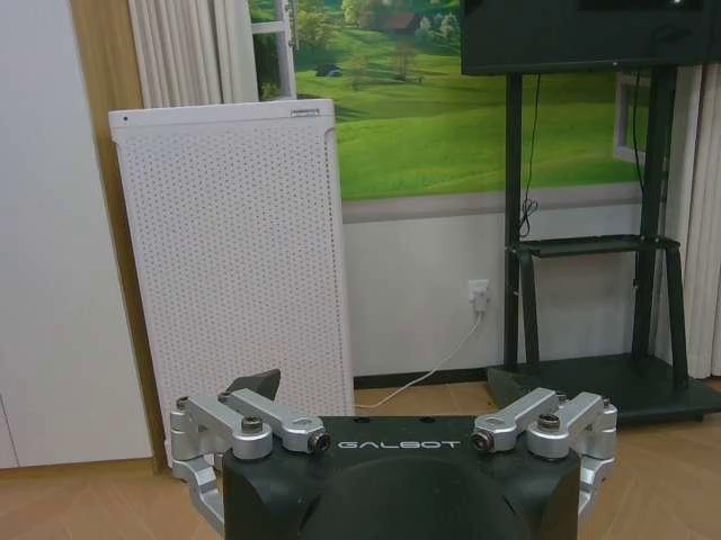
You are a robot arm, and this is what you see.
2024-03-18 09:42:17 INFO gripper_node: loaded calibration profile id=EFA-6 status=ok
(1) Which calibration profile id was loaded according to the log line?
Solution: The loaded calibration profile id was EFA-6.
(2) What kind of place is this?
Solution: It is an indoor room with a wood-look floor and a landscape picture on the wall.
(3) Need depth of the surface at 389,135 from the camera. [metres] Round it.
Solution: Approximately 1.6 m
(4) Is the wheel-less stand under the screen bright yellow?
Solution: No, the stand is black.
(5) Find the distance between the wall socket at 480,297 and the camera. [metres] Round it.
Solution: Approximately 1.7 m
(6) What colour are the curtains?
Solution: Cream or beige
